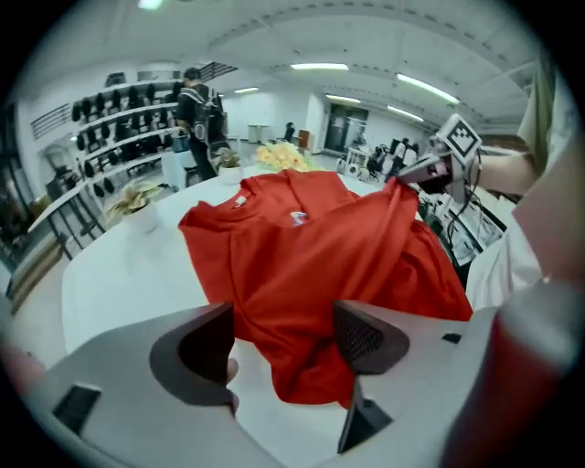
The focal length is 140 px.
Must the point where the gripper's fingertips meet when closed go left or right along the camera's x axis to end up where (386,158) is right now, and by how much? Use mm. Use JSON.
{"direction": "right", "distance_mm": 3347}

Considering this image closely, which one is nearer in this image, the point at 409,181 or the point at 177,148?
the point at 409,181

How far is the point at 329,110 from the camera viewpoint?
5097mm

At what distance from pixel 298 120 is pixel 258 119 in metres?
1.75

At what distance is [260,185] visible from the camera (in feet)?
0.96

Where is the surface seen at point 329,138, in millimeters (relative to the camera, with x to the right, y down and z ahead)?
(2001, -4794, 5930)

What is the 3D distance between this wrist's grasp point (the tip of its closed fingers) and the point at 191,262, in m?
0.14

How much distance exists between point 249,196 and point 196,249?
0.16 m

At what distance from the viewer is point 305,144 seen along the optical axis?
4.51 m

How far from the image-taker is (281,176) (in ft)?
1.05

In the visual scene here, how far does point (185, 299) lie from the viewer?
0.12m

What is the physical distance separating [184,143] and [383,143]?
707.2cm

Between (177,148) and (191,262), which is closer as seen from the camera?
(191,262)

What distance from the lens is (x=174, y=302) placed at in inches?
4.34

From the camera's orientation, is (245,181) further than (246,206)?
Yes

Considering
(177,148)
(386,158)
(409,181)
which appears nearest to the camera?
(409,181)

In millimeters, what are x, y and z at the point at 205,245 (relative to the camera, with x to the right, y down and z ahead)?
(-112, 15, 166)

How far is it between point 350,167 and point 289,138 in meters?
1.79

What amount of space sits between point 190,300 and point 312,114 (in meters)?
6.17

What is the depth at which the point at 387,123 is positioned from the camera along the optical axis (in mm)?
4270

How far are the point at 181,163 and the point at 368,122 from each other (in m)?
7.18

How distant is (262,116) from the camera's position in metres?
4.49

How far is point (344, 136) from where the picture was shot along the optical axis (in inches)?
219.75

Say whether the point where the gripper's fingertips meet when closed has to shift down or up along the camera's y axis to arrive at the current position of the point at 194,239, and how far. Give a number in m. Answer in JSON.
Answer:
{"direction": "up", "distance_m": 0.045}

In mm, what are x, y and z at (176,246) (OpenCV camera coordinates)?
(-160, 17, 163)

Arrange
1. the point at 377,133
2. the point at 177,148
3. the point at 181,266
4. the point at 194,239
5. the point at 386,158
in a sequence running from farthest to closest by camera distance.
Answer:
the point at 377,133, the point at 386,158, the point at 177,148, the point at 194,239, the point at 181,266

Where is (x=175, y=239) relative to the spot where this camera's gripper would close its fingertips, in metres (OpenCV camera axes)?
(-0.177, -0.045, 0.061)
